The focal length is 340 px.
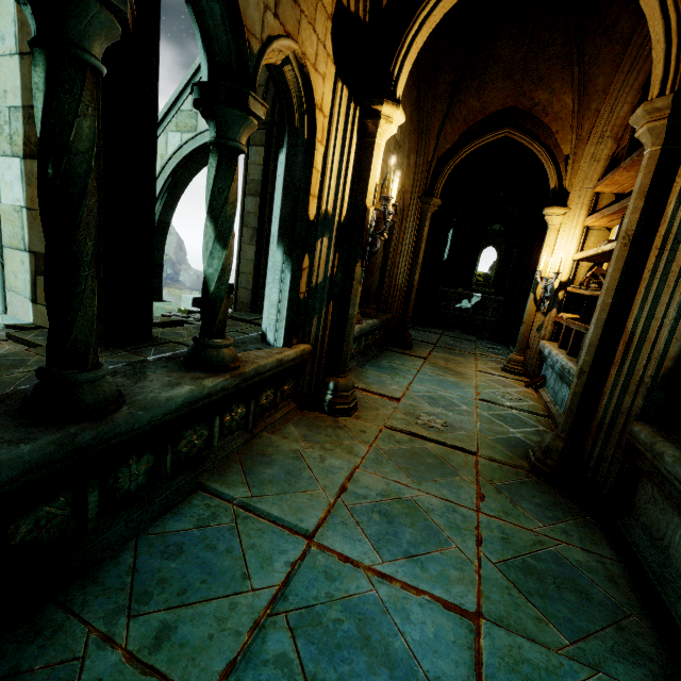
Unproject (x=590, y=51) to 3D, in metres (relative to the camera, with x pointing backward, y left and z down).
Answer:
(-5.19, -3.80, -4.40)

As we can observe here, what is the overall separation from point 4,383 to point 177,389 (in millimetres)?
2753

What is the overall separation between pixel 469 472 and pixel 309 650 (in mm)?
2089

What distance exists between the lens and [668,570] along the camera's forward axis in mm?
2152

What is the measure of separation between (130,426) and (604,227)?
7.30 m

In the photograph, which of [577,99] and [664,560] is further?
[577,99]

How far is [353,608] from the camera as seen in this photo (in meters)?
1.78

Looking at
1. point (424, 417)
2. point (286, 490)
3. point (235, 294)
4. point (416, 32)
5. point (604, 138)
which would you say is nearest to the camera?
point (286, 490)

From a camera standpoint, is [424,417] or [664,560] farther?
[424,417]

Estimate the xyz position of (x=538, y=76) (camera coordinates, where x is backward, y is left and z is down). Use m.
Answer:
(-5.87, -3.42, -4.56)

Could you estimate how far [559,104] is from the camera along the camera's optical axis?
5930 millimetres

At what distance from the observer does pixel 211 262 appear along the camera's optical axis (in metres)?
2.39

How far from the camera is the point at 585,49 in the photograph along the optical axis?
5.21 m

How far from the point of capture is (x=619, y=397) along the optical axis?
110 inches

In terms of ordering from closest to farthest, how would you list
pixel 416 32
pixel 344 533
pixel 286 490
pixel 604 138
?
pixel 344 533
pixel 286 490
pixel 416 32
pixel 604 138

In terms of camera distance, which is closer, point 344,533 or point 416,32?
point 344,533

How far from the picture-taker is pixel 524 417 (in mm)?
4723

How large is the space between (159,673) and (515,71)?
850 centimetres

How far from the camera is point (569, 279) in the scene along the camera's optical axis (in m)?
6.11

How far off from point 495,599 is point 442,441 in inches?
68.4

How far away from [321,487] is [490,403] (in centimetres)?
344

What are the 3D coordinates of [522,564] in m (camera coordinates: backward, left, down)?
(-2.19, -1.17, 1.44)

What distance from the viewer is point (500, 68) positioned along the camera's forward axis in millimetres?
5965
